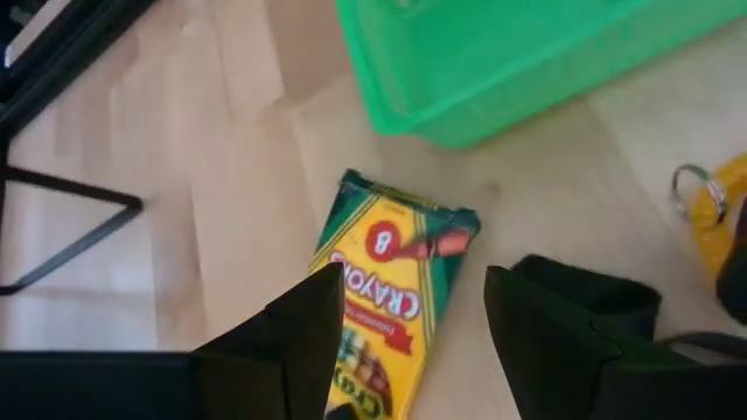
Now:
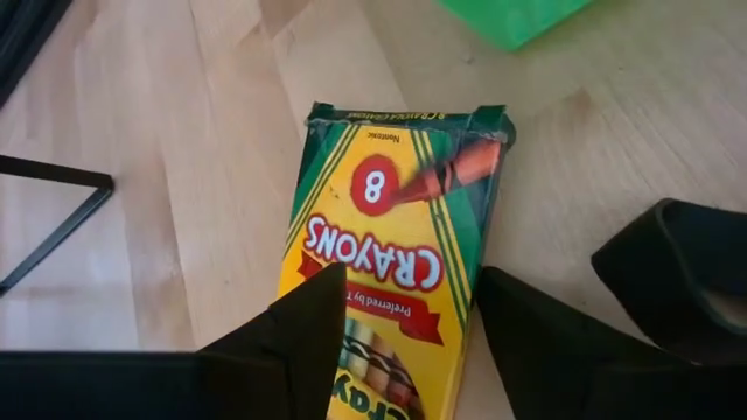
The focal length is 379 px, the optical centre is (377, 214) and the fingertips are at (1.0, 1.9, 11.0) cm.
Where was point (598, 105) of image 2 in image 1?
[504, 193]
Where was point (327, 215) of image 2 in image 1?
[345, 253]
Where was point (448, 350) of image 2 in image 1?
[414, 361]
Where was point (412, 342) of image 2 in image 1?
[391, 352]
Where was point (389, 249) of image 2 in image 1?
[386, 286]
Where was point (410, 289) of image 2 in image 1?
[396, 316]
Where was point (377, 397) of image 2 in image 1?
[361, 386]
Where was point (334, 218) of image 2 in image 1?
[350, 256]
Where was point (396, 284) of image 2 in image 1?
[387, 311]
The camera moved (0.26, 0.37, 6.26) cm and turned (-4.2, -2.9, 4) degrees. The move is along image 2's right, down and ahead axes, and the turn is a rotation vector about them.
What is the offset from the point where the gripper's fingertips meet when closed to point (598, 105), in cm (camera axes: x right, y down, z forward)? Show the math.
Same point in image 1: (504, 193)
Lens distortion: small
Corrected for the turn = (504, 193) rotated by (4.2, 2.9, -4) degrees = (524, 155)
Disparity in x = 524 - 598 = -74 px
Pixels from centre = 524 - 377 = 147 px
Depth = (focal length * move right - pixels from centre * move ahead) / disparity = (379 * 0.26 - 147 * 6.26) / (-74) = (98.54 - 920.22) / (-74) = -821.68 / (-74) = 11.1 cm
Right of the camera = (x - centre x) * depth / focal length = (598 - 377) * 11.1 / 379 = 6.5 cm
Down from the camera = (y - centre y) * depth / focal length = (105 - 214) * 11.1 / 379 = -3.2 cm
Offset = (right, down, depth) - fingertips = (6.5, -3.2, 11.1) - (1.0, 1.9, 11.0) = (5.5, -5.1, 0.1) cm
Between the fingers? no
